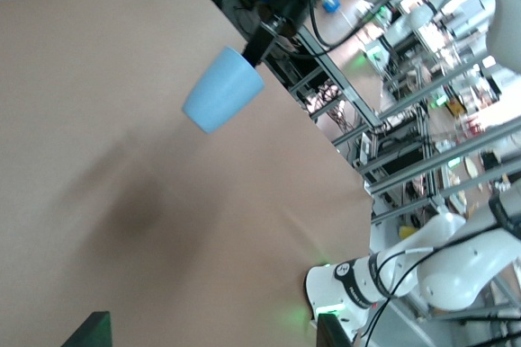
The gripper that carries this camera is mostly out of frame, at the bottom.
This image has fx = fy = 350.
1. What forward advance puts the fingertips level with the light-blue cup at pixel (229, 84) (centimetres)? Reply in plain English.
33.0 cm in the pointing direction.
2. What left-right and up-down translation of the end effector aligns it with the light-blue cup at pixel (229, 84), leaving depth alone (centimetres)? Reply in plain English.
0.2 cm to the right and 19.6 cm up to line up with the light-blue cup at pixel (229, 84).
